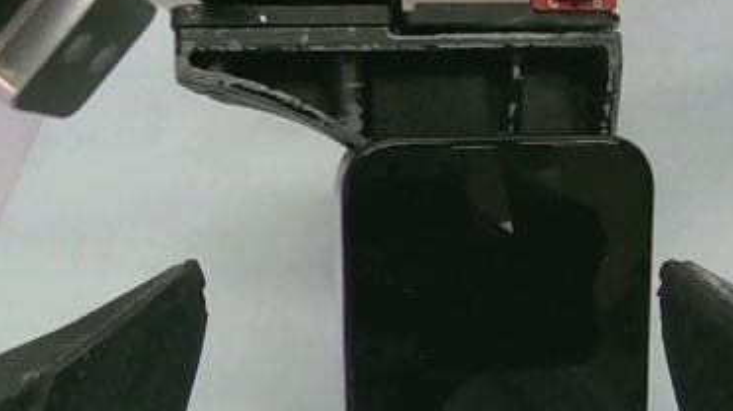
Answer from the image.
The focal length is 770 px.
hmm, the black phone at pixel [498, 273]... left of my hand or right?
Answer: right
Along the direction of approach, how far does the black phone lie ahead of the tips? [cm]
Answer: 1.2
